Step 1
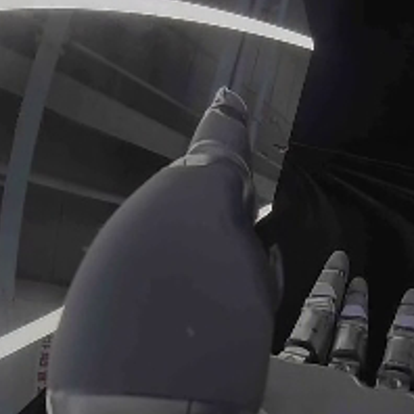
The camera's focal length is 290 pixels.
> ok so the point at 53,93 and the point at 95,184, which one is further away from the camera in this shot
The point at 95,184.
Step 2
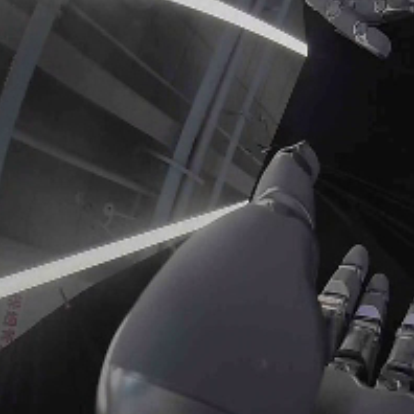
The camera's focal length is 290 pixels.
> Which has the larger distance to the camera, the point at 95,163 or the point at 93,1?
The point at 95,163.
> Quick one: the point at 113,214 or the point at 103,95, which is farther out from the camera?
The point at 113,214.
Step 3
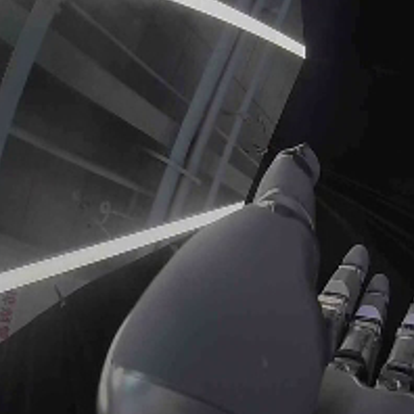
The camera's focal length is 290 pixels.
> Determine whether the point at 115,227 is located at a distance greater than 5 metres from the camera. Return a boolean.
False
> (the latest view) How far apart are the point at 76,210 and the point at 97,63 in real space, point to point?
1.02 metres.
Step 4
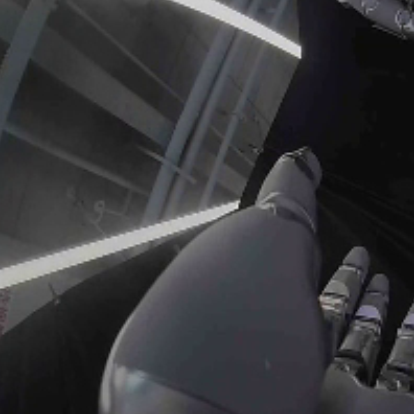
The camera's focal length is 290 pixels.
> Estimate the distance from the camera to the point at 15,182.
2.16 metres.
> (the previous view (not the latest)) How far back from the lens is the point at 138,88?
2.42 metres.
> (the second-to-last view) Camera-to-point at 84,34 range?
2.05 metres.
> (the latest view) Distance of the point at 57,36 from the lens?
1.93 metres.
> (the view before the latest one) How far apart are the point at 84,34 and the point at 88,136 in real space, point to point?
0.66 metres.
